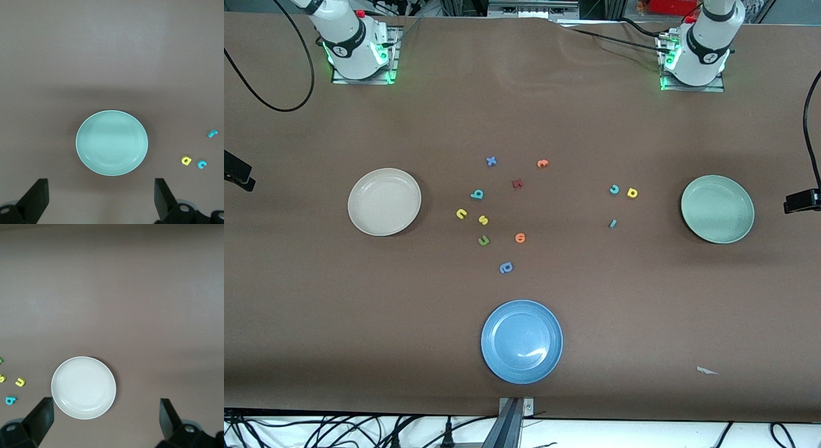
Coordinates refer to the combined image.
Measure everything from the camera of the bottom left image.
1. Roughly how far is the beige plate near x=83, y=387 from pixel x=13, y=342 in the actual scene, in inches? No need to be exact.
Estimated: 10 in.
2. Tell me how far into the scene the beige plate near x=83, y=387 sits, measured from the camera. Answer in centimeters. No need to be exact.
It's about 57 cm away.
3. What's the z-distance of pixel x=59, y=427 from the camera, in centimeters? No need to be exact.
Around 60 cm.
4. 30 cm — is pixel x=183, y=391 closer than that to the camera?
no
